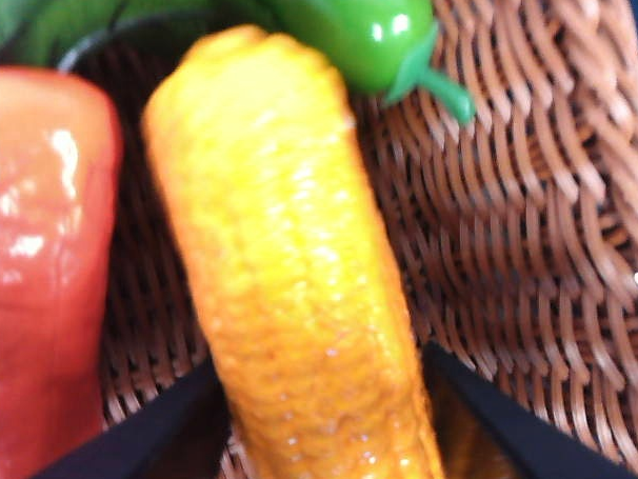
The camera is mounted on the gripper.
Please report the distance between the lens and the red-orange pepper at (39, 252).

Estimated at 10.0cm.

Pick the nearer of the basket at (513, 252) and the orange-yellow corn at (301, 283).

Looks like the orange-yellow corn.

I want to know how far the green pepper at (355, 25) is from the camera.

Somewhere near 10.6cm.

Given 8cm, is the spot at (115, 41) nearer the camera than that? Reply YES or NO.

NO.

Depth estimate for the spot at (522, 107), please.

That's 10.7cm.

